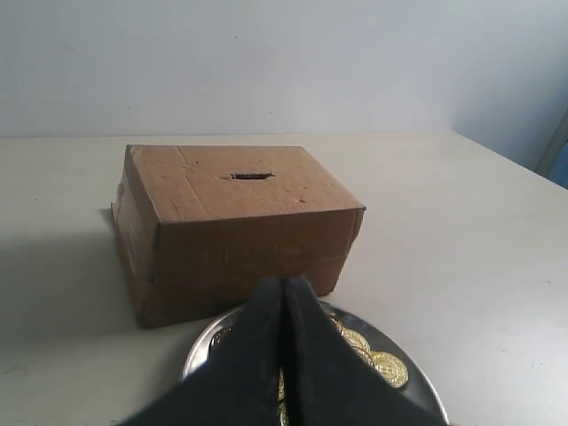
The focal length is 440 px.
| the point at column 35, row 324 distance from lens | 0.343 meters |
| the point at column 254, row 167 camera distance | 0.426 meters |
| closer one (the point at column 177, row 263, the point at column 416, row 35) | the point at column 177, row 263 |
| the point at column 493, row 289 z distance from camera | 0.515 meters |
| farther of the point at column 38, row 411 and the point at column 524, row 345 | the point at column 524, row 345 |
